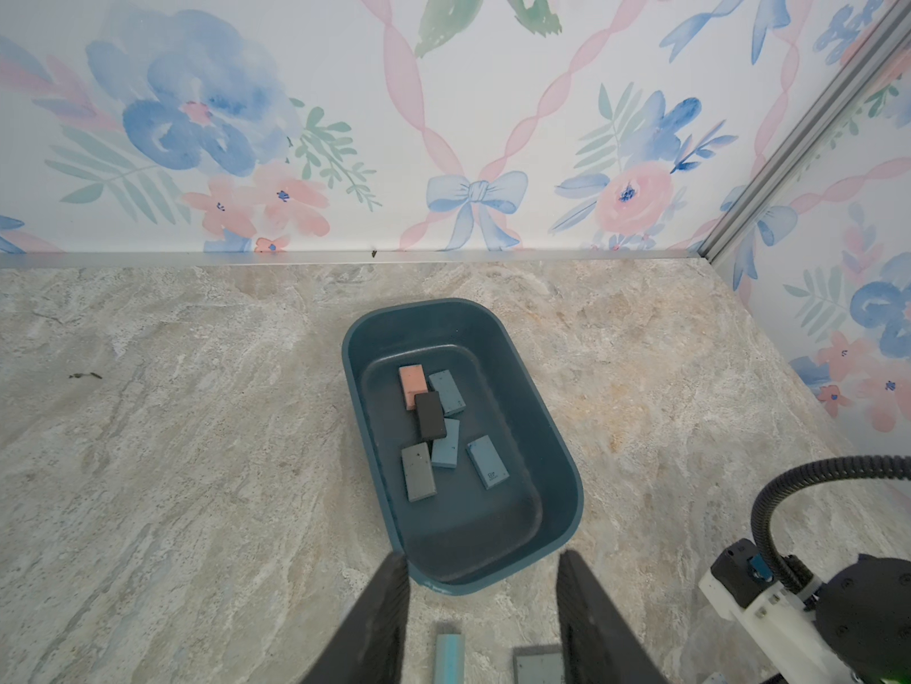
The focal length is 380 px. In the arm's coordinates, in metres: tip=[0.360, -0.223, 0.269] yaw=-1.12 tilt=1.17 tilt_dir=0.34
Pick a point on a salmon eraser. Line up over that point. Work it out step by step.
Salmon eraser: at (411, 374)
Going straight down, the gripper lands at: (401, 644)
Offset right in the picture ≈ -0.020 m, ignoring height (the point only appears right of the landing spot because of the viewpoint)
Offset up in the picture ≈ 0.214 m
Picture right, in the arm's axes = (cos(yaw), sin(yaw)) = (cos(-1.12), sin(-1.12)) = (0.436, -0.900)
Picture up, in the arm's axes = (-sin(yaw), cos(yaw)) = (0.900, 0.436)
Move = offset right × picture right + offset up × picture up = -0.020 × (0.436, -0.900) + 0.214 × (0.900, 0.436) = (0.184, 0.111) m
Goal = tip + move = (0.360, -0.223) + (0.184, 0.111) = (0.544, -0.112) m
Distance to move = √(0.184² + 0.111²) = 0.215 m
Lined up already (within 0.02 m)? 0.215 ≥ 0.02, so no
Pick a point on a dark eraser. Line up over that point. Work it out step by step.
Dark eraser: at (430, 414)
Going straight down, the gripper lands at: (401, 644)
Offset right in the picture ≈ 0.003 m
Offset up in the picture ≈ 0.167 m
Picture right, in the arm's axes = (cos(yaw), sin(yaw)) = (cos(-1.12), sin(-1.12)) = (0.436, -0.900)
Picture up, in the arm's axes = (-sin(yaw), cos(yaw)) = (0.900, 0.436)
Move = offset right × picture right + offset up × picture up = 0.003 × (0.436, -0.900) + 0.167 × (0.900, 0.436) = (0.152, 0.070) m
Goal = tip + move = (0.360, -0.223) + (0.152, 0.070) = (0.512, -0.153) m
Distance to move = √(0.152² + 0.070²) = 0.167 m
Lined up already (within 0.02 m)? 0.167 ≥ 0.02, so no
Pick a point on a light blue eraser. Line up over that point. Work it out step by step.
Light blue eraser: at (445, 447)
Going straight down, the gripper lands at: (401, 644)
Offset right in the picture ≈ 0.021 m
Offset up in the picture ≈ 0.142 m
Picture right, in the arm's axes = (cos(yaw), sin(yaw)) = (cos(-1.12), sin(-1.12)) = (0.436, -0.900)
Picture up, in the arm's axes = (-sin(yaw), cos(yaw)) = (0.900, 0.436)
Move = offset right × picture right + offset up × picture up = 0.021 × (0.436, -0.900) + 0.142 × (0.900, 0.436) = (0.137, 0.043) m
Goal = tip + move = (0.360, -0.223) + (0.137, 0.043) = (0.497, -0.180) m
Distance to move = √(0.137² + 0.043²) = 0.144 m
Lined up already (within 0.02 m)? 0.144 ≥ 0.02, so no
